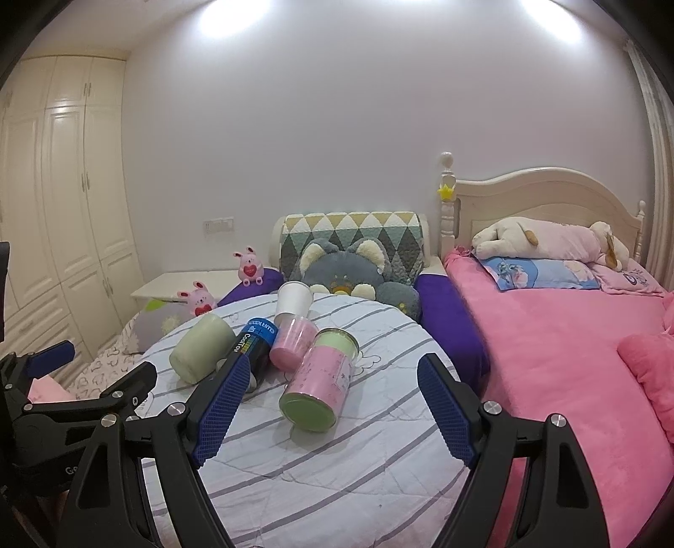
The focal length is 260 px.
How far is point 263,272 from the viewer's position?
3.532 feet

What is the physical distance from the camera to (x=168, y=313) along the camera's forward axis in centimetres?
110.5

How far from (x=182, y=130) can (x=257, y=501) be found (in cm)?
175.6

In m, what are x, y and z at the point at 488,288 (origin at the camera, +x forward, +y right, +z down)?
(0.835, 0.568, 0.001)

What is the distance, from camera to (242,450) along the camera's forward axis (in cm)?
23.7

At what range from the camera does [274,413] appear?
11.42 inches

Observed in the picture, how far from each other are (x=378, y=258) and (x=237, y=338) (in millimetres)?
766

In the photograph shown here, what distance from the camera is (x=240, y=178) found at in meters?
1.262

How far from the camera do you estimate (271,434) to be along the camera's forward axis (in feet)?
0.850

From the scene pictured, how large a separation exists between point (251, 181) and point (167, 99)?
92.6 cm

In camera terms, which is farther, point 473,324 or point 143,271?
point 143,271

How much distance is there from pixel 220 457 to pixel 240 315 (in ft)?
1.099

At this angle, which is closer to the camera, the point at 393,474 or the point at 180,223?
the point at 393,474

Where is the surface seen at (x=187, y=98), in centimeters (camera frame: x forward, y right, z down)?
(107.1, -88.6, -115.5)

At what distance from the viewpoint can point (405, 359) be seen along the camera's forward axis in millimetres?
364

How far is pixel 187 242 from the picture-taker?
1.507 m

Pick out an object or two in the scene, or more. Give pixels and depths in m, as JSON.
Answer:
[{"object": "pink canister", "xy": [320, 375], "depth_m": 0.268}]

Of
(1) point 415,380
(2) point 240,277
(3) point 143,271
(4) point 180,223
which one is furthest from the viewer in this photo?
(3) point 143,271
